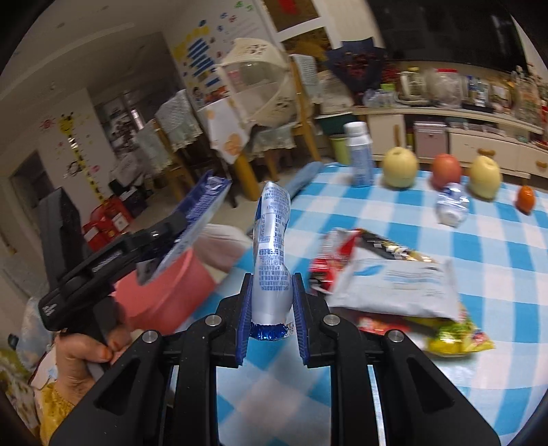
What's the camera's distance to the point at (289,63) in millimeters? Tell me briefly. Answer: The point at (289,63) has a depth from the camera of 1016 mm.
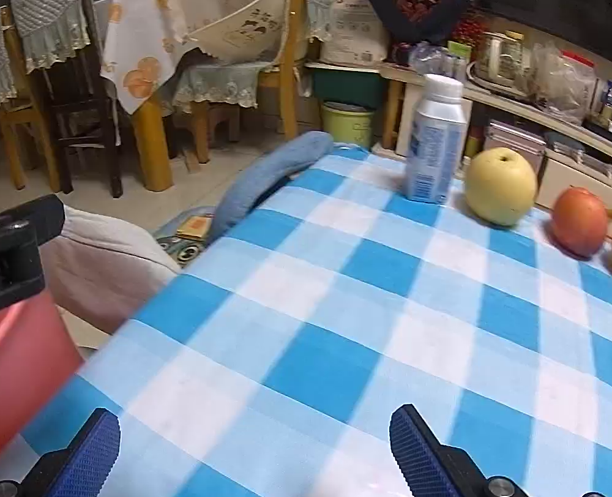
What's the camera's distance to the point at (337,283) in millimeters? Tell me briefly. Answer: The point at (337,283) has a depth from the camera of 278 mm.
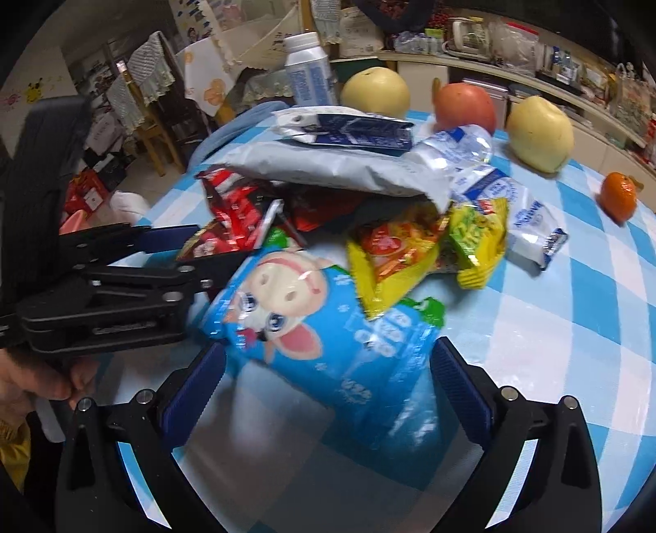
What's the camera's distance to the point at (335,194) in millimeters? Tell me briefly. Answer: The point at (335,194) has a depth from the camera of 158 mm.
